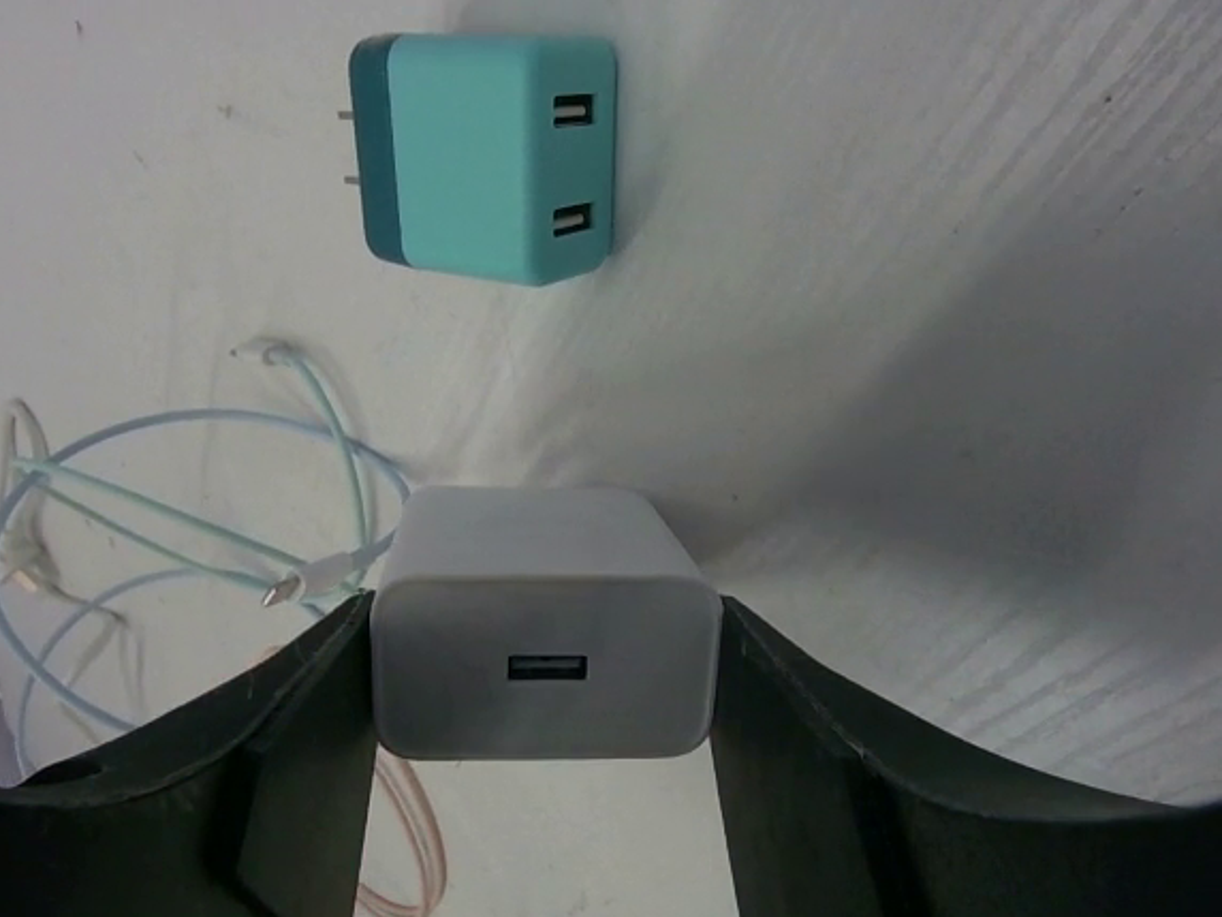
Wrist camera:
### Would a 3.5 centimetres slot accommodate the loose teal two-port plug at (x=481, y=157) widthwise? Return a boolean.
False

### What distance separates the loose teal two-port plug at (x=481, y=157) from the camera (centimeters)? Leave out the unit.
14.2

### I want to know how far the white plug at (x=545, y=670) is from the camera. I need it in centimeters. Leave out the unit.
12.5

